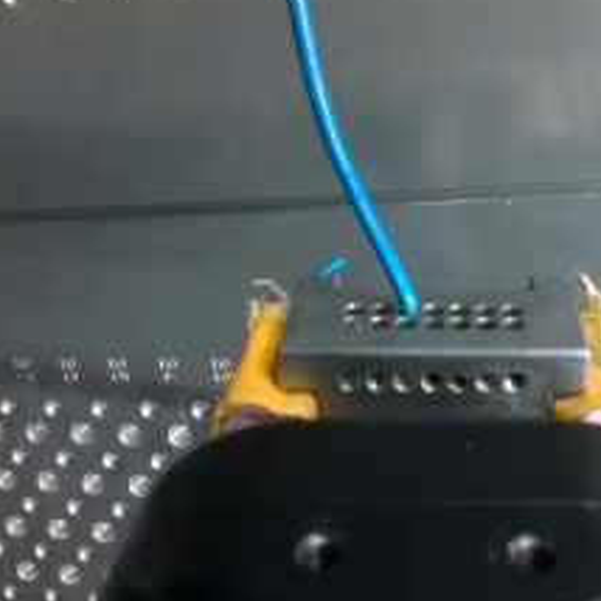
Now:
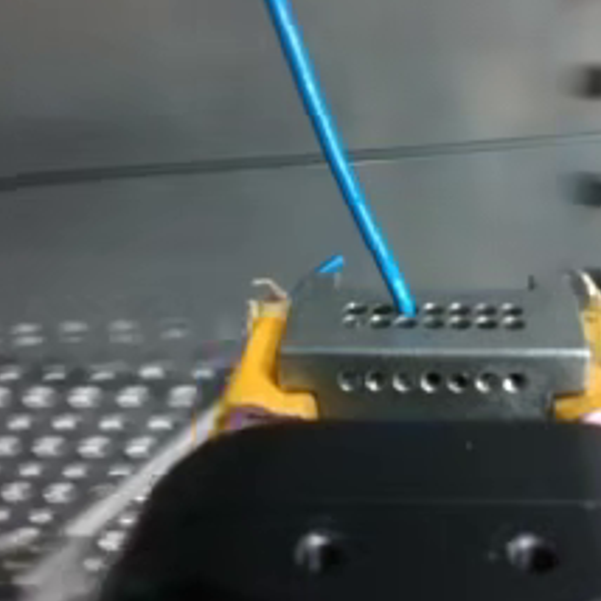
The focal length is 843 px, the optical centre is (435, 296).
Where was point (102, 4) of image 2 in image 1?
[385, 5]
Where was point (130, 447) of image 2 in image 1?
hidden
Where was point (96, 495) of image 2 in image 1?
hidden
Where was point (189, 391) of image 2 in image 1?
hidden
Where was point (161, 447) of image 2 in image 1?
hidden
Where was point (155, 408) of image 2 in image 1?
hidden
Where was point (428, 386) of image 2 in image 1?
moved
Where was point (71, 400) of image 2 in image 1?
hidden
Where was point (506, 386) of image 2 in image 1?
moved
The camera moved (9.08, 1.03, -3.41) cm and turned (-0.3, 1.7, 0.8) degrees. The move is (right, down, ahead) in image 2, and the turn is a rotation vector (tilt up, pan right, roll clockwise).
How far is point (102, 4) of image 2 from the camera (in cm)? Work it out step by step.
Match in image 1: (385, 5)
Lens distortion: small
Without the rotation = (385, 5) rotated by (0.3, -1.7, -0.8) degrees = (356, 0)
Parallax in x = 356 - 102 = 254 px
Pixels from centre = 356 - 435 = -79 px
Depth = (focal length * move right - pixels from centre * move ahead) / parallax = (843 * 9.08 - (-79) * (-3.41)) / 254 = (7654.44 - 269.39) / 254 = 7385.05 / 254 = 29.1 cm
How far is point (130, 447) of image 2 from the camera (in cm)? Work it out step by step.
Match in image 1: hidden, so can't triangulate
Depth ≈ 34.2 cm
